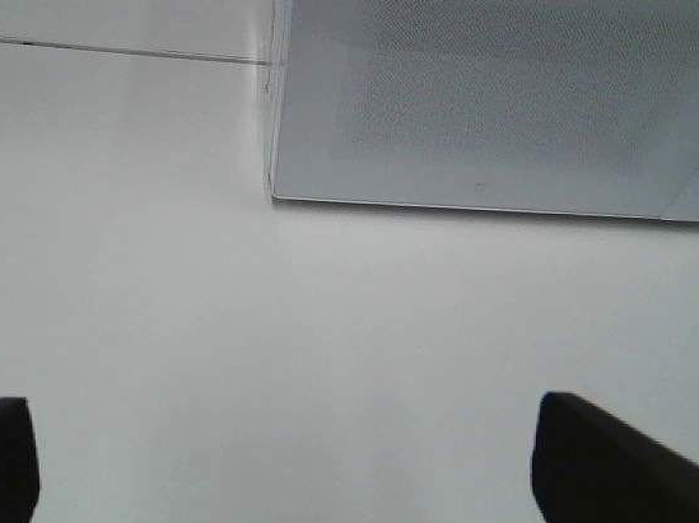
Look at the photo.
**Question:** I need to know whether the white microwave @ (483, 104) is less than 83 centimetres from the hand's fingertips. Write 1 for yes and 0 for no.
**Answer:** 1

